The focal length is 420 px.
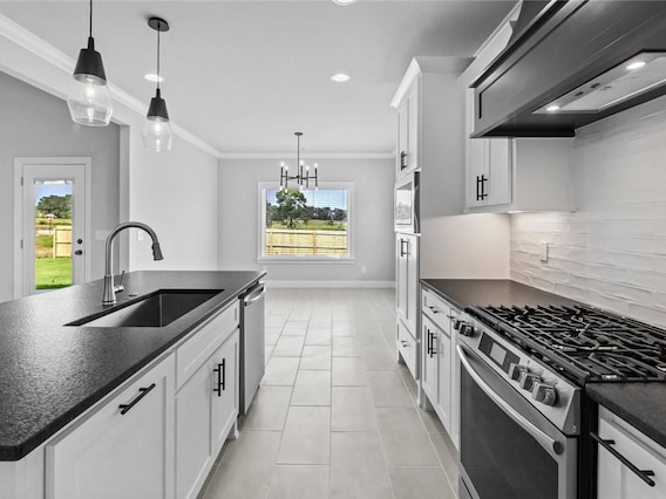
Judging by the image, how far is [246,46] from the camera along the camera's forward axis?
11.1 ft

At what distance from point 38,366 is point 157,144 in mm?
1974

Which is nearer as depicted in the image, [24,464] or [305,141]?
[24,464]

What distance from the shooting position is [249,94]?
4656 mm

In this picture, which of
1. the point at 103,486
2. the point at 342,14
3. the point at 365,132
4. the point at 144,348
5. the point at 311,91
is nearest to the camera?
the point at 103,486

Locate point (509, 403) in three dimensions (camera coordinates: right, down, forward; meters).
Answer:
(0.56, 0.49, 1.33)

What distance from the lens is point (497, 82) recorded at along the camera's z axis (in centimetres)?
191

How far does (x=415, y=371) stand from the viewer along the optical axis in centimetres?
309

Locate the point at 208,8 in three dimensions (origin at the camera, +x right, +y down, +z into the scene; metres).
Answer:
(-0.84, -1.63, 2.80)

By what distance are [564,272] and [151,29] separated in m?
3.27

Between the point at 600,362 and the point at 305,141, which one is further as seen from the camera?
the point at 305,141

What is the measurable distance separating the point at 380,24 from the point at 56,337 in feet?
9.32

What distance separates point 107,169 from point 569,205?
492 cm

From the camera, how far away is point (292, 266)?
857 centimetres

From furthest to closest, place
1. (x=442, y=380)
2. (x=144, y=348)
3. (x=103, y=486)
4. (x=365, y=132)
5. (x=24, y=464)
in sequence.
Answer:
(x=365, y=132) → (x=442, y=380) → (x=144, y=348) → (x=103, y=486) → (x=24, y=464)

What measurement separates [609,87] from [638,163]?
0.48m

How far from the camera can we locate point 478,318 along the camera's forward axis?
1792 millimetres

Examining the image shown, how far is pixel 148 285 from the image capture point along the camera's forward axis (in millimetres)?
2592

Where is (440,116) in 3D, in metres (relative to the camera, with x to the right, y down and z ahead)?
(0.78, -0.97, 3.05)

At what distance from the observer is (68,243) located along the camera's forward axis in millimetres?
5128

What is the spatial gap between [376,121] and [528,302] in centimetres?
425

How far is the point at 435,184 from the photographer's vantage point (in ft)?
10.0
